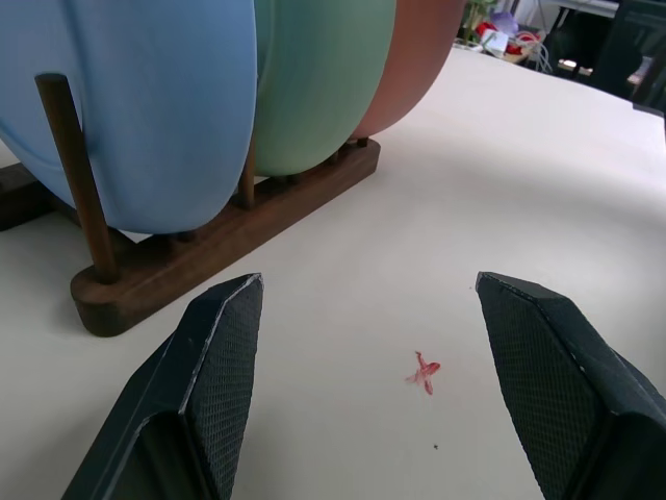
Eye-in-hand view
Prompt: Need to know how much deeper the surface at 176,256 is than the surface at 179,91.
Response: 6.2 centimeters.

Prompt: Distance of the surface at 373,241 from the lens?
Response: 23.5 centimeters.

Prompt: Say the depth of the surface at 253,340.
Response: 9.6 centimeters.

Prompt: For this image, is the camera closer to the surface at 433,447 or not, when compared with the surface at 522,223? Yes or no?
Response: Yes.

Prompt: Say the depth of the surface at 468,183.
Response: 30.6 centimeters.

Prompt: need distance the surface at 253,340 to the surface at 373,241
Response: 14.8 centimeters.

